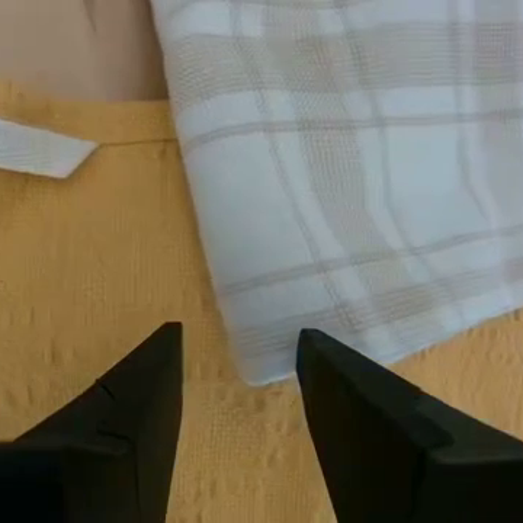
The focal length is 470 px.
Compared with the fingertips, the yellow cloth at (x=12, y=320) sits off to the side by 0.06 metres to the left.
